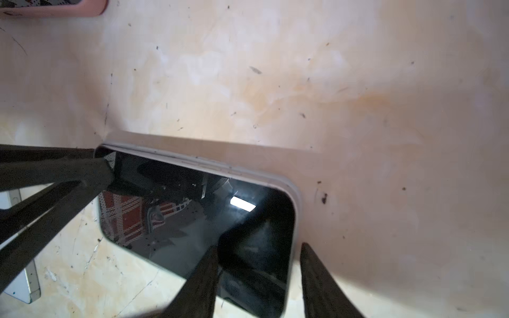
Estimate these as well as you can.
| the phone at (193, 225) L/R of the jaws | Left. |
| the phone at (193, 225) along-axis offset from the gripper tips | 23 mm. |
